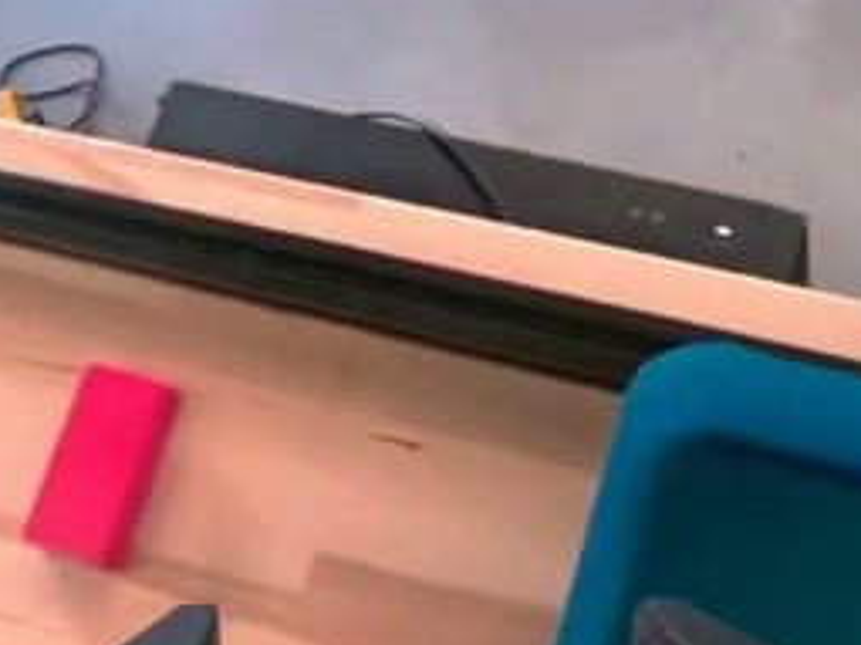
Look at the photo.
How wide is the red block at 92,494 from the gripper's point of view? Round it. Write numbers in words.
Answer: three centimetres
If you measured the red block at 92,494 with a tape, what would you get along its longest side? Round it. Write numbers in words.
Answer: six centimetres
